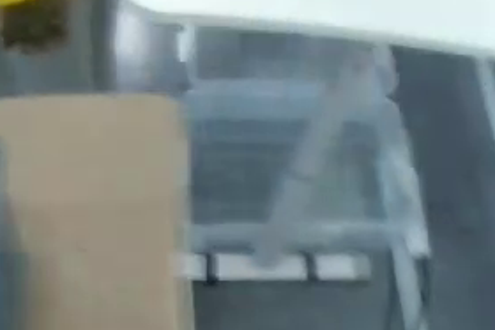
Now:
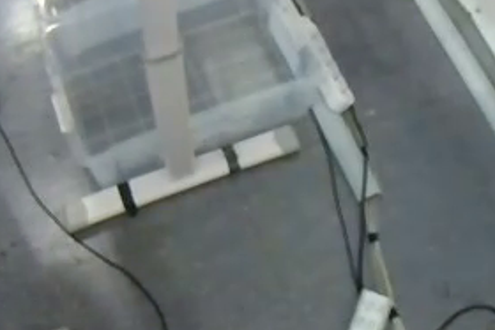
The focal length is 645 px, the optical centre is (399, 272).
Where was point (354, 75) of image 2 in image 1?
[437, 230]
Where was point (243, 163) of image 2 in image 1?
[320, 274]
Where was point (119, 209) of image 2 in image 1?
[200, 275]
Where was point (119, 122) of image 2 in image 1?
[225, 200]
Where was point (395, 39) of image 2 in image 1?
[479, 207]
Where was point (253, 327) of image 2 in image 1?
out of view
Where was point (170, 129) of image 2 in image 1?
[274, 227]
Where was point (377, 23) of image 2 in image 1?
[468, 188]
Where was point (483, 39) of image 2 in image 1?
out of view
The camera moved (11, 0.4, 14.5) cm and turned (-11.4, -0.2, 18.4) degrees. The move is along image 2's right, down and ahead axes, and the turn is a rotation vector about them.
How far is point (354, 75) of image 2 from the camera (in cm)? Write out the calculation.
Match in image 1: (437, 230)
Lens distortion: too large to triangulate
Depth by eye: about 143.4 cm
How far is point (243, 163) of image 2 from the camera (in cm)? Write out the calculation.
Match in image 1: (320, 274)
Lens distortion: too large to triangulate
Depth by eye: about 128.2 cm
